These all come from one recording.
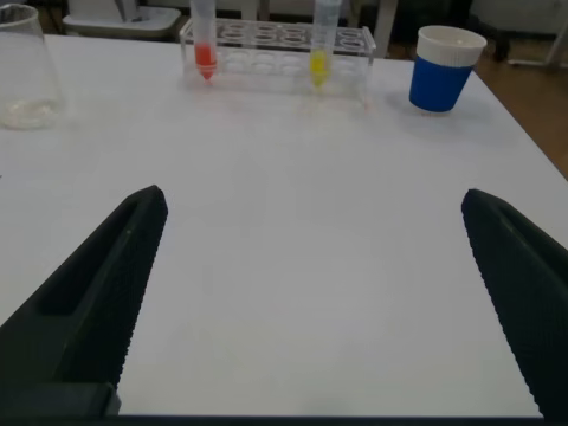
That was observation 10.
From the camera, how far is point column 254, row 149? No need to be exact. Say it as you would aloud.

Forty-one centimetres

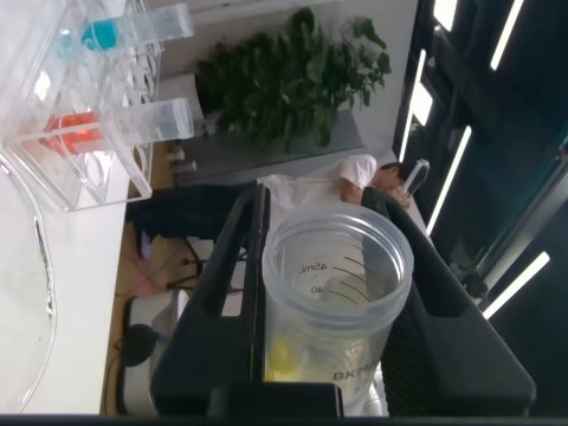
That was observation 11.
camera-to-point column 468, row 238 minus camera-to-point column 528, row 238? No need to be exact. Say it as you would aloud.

Ninety-seven centimetres

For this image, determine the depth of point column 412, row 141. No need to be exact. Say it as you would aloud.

Five hundred nineteen centimetres

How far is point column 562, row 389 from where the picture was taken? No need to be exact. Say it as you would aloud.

Three hundred seventy-nine centimetres

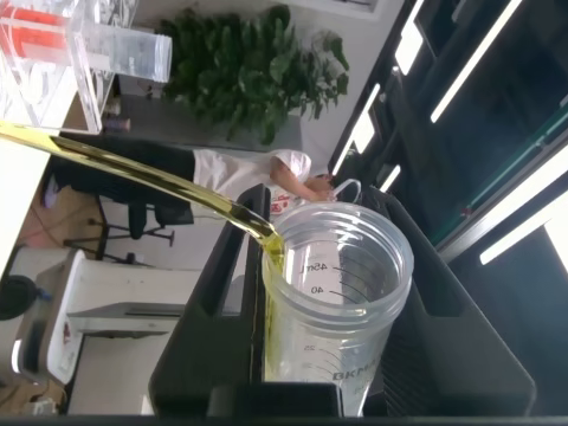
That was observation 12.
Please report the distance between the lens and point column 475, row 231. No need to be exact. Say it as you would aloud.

Three hundred fifty-seven centimetres

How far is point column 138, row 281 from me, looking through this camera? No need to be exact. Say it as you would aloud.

One hundred eighty-five centimetres

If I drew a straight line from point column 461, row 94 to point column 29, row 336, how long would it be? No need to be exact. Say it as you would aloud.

Four hundred three centimetres

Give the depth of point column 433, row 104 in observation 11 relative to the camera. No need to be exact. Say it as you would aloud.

Four hundred ninety-four centimetres

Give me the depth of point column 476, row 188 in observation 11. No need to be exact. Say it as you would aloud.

Four hundred fifty-two centimetres

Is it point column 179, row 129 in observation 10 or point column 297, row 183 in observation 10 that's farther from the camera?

Point column 179, row 129 in observation 10

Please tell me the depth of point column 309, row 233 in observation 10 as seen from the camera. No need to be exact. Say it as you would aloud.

Thirty-two centimetres

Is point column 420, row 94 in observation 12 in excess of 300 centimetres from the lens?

Yes

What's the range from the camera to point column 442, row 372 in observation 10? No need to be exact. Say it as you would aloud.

Twenty-four centimetres

